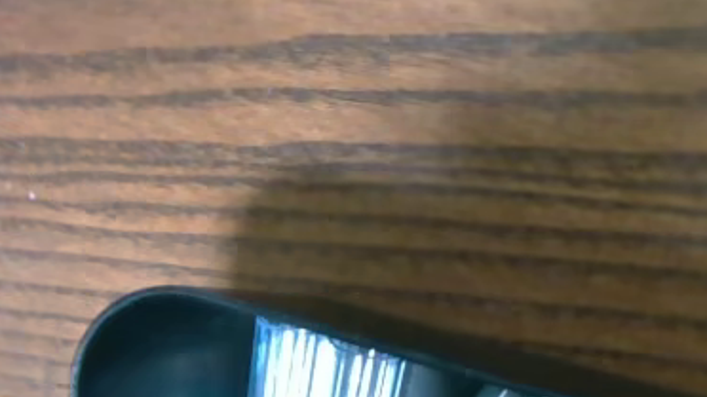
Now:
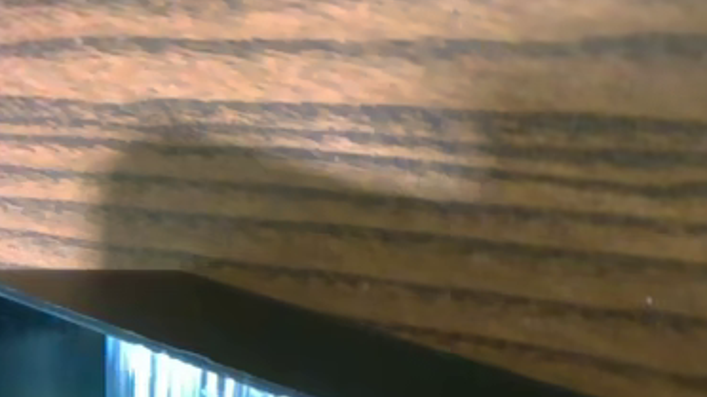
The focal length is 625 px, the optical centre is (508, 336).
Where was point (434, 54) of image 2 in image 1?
[565, 103]
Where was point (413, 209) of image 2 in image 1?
[541, 237]
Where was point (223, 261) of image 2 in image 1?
[354, 286]
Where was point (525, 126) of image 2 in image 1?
[644, 164]
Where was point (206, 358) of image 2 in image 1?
[417, 360]
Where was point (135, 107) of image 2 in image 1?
[278, 149]
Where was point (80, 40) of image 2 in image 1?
[230, 91]
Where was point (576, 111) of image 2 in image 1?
[690, 151]
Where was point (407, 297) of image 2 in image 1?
[532, 315]
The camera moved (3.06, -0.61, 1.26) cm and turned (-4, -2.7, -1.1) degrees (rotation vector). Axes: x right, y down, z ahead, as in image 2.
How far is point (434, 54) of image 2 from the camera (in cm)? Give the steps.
In image 1: (565, 103)
Lens distortion: small
With the camera's turn undone = (565, 103) rotated by (4, 2.7, 1.1) degrees = (602, 52)
Parallax in x = 602 − 434 = 168 px
Pixels from centre = 602 − 508 = 94 px
Depth = (focal length × move right − pixels from centre × move ahead) ÷ parallax = (625 × 3.06 − 94 × 1.26) ÷ 168 = (1912.5 − 118.44) ÷ 168 = 1794.06 ÷ 168 = 10.7 cm
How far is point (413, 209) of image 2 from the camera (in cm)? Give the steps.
In image 1: (541, 237)
Lens distortion: small
With the camera's turn undone = (541, 237) rotated by (4, 2.7, 1.1) degrees = (574, 192)
Parallax in x = 574 − 413 = 161 px
Pixels from centre = 574 − 508 = 66 px
Depth = (focal length × move right − pixels from centre × move ahead) ÷ parallax = (625 × 3.06 − 66 × 1.26) ÷ 161 = (1912.5 − 83.16) ÷ 161 = 1829.34 ÷ 161 = 11.4 cm
